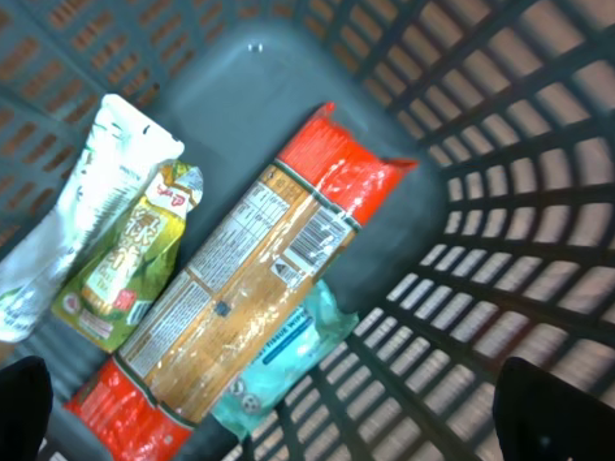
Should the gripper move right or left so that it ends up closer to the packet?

left

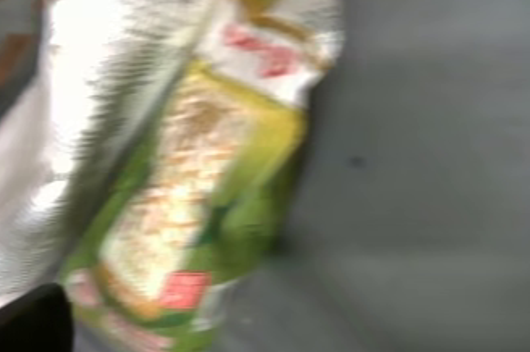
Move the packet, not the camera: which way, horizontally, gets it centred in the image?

right

